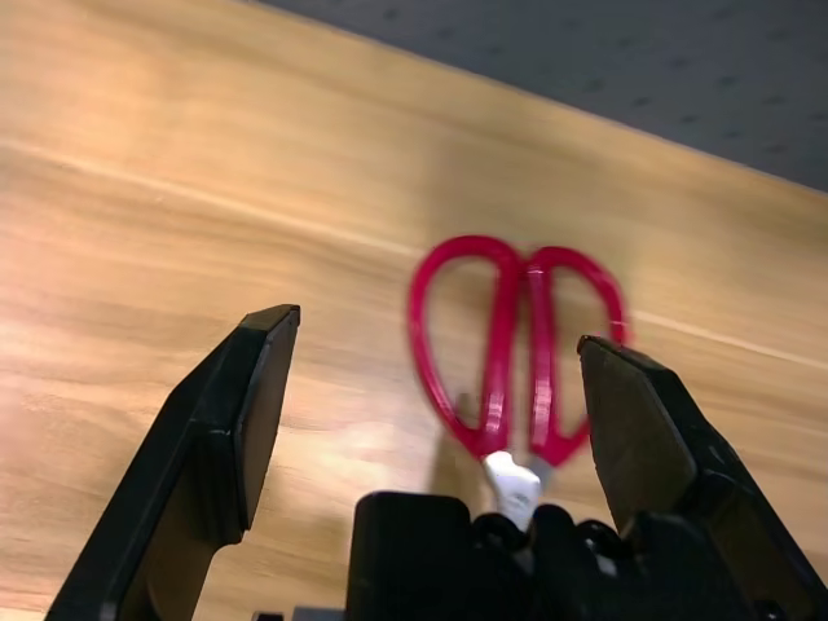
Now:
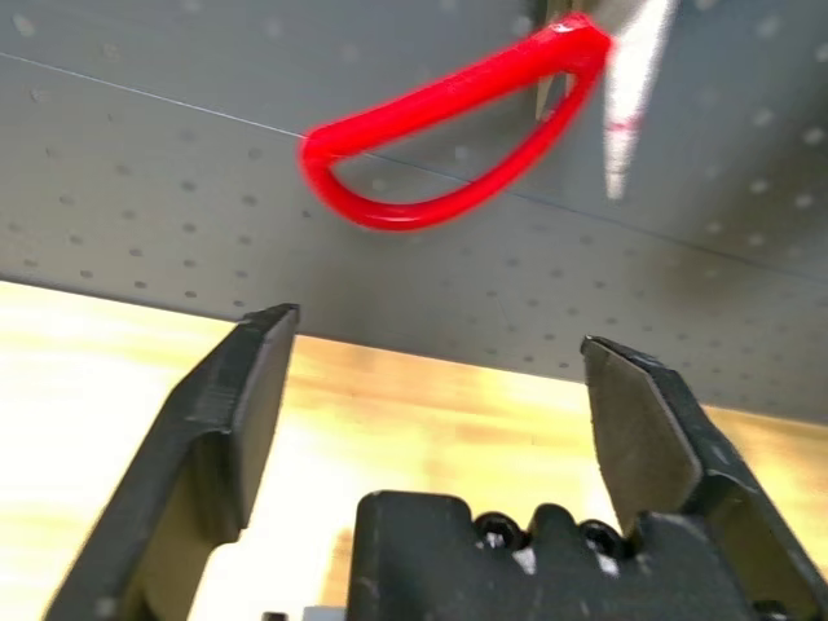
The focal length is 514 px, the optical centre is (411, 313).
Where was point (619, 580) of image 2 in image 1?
on the gripper
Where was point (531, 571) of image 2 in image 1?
on the gripper
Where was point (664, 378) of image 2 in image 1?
on the gripper
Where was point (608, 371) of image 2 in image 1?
on the gripper
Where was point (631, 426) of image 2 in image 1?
on the gripper
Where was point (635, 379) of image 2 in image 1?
on the gripper
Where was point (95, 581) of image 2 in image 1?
on the gripper
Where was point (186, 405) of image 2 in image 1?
on the gripper
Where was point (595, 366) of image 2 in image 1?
on the gripper
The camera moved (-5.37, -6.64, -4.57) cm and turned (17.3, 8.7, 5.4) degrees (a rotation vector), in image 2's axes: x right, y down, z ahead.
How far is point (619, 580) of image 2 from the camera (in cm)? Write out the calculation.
Match in image 1: it moves with the camera, so can't triangulate
Depth by eye ≈ 5.8 cm
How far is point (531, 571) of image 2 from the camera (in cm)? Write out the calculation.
Match in image 1: it moves with the camera, so can't triangulate
Depth by eye ≈ 5.7 cm
